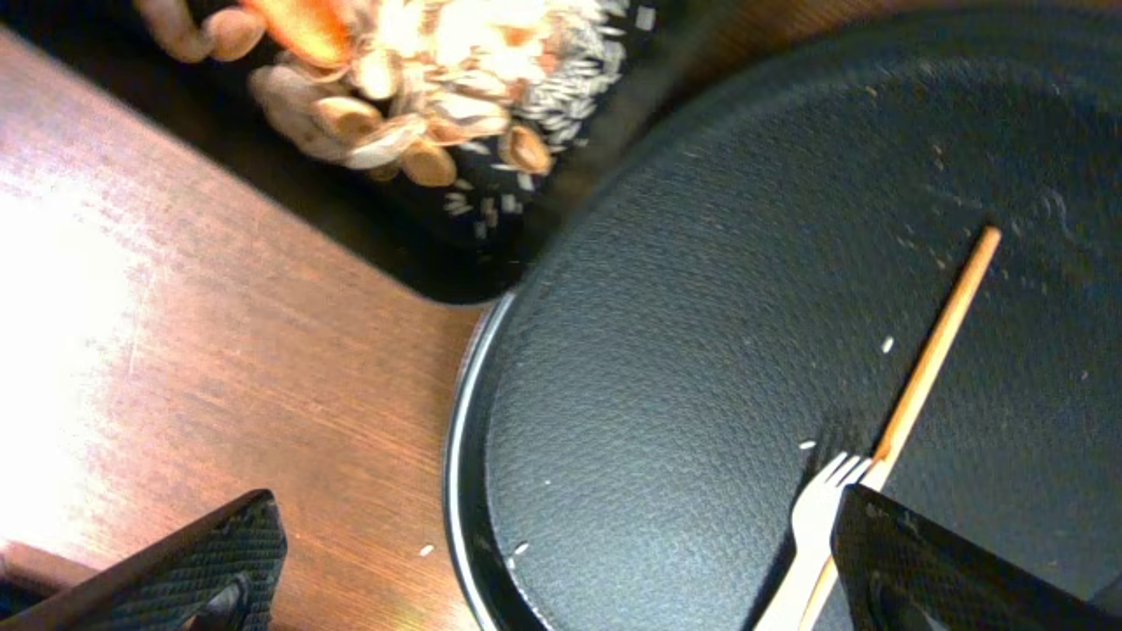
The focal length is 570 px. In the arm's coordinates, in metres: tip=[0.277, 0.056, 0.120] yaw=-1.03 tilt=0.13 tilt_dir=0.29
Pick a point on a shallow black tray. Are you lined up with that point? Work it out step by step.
Shallow black tray: pixel (460, 262)
Spot straight below the gripper: (551, 298)
Offset right in the image: about -0.032 m
Offset up in the image: about 0.016 m
Image right, in the arm's axes = (cos(yaw), sin(yaw)) = (cos(-1.03), sin(-1.03)) = (0.515, -0.857)
Image up, in the arm's axes = (-sin(yaw), cos(yaw)) = (0.857, 0.515)
Move = offset right * image right + offset up * image up = -0.032 * (0.515, -0.857) + 0.016 * (0.857, 0.515) = (-0.003, 0.036) m
New position = tip + move = (0.277, 0.056) + (-0.003, 0.036) = (0.274, 0.092) m
Length of the move = sqrt((-0.003)^2 + 0.036^2) = 0.036 m
Lined up (within 0.02 m)? 0.036 >= 0.02, so no
